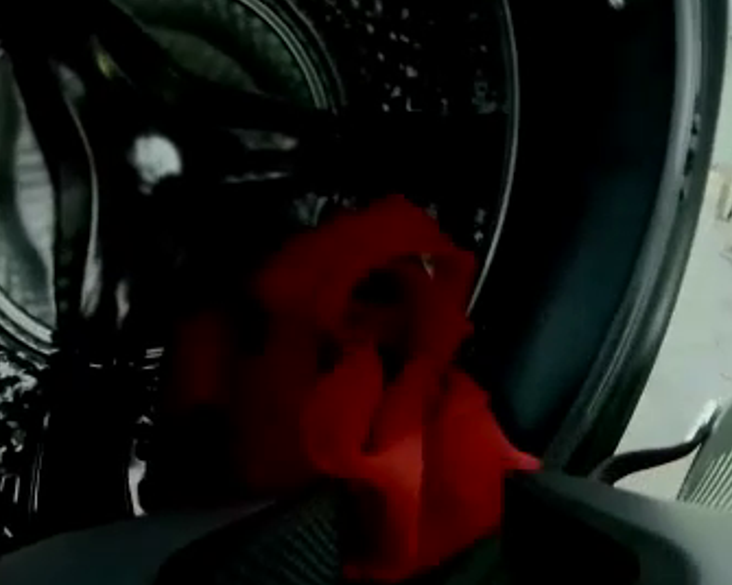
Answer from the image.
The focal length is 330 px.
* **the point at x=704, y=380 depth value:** 76.4 cm
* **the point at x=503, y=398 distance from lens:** 15.3 cm
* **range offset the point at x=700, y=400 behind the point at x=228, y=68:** 33.1 cm
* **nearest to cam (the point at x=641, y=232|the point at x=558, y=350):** the point at x=641, y=232
